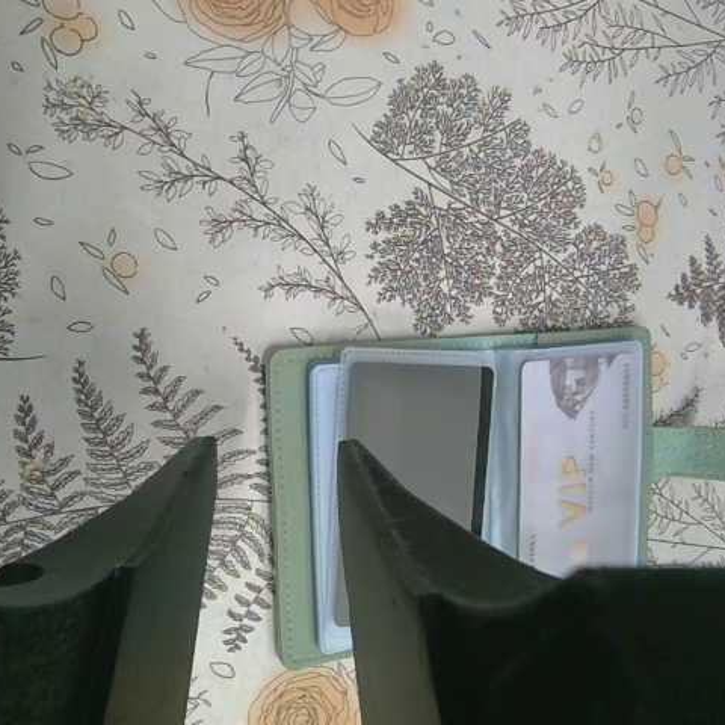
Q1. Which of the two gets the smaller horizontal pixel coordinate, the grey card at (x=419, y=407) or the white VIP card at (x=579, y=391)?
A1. The grey card

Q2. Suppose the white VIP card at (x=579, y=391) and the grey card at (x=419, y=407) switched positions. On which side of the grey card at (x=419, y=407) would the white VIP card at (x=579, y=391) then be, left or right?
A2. Left

